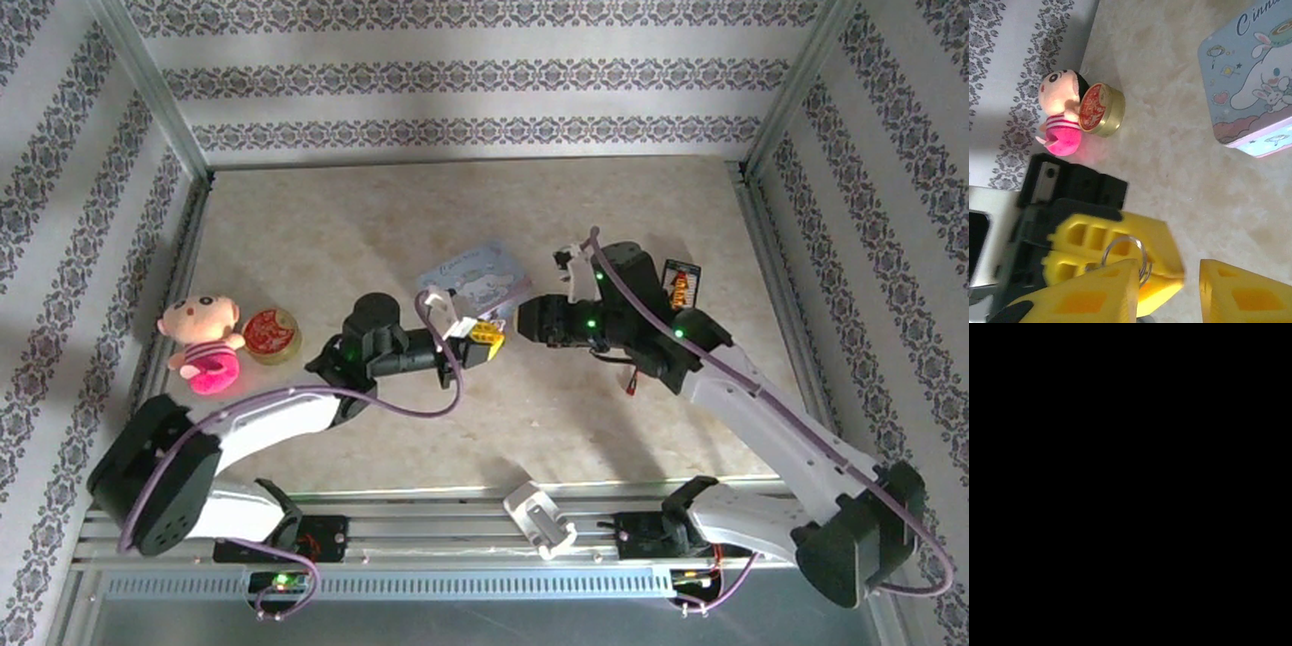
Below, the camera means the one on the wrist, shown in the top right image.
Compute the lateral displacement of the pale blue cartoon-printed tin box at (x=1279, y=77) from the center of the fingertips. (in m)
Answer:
right: 0.097
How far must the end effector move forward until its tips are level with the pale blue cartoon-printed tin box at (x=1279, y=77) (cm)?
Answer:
17.8
